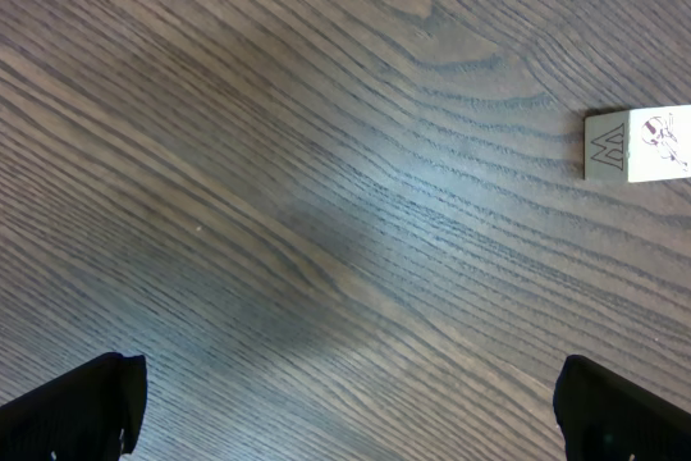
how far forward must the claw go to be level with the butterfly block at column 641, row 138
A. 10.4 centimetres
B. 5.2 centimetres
A.
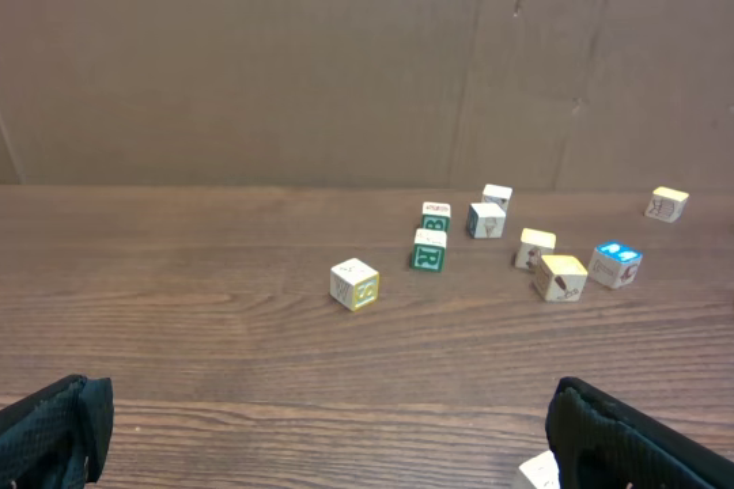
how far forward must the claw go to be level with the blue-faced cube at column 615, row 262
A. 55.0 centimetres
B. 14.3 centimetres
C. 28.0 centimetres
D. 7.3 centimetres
C.
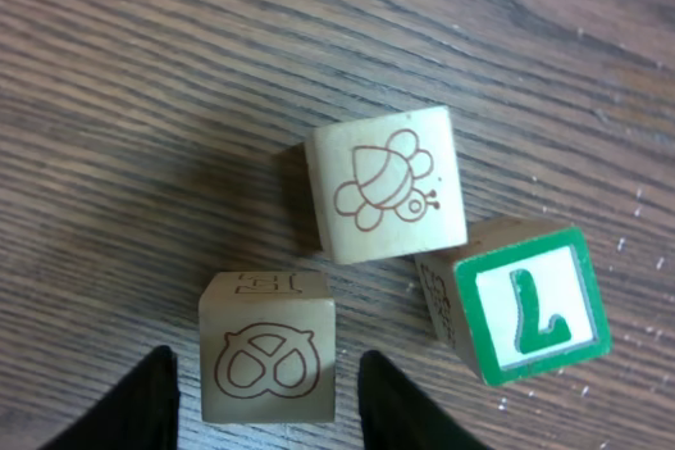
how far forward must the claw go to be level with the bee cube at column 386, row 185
1.1 centimetres
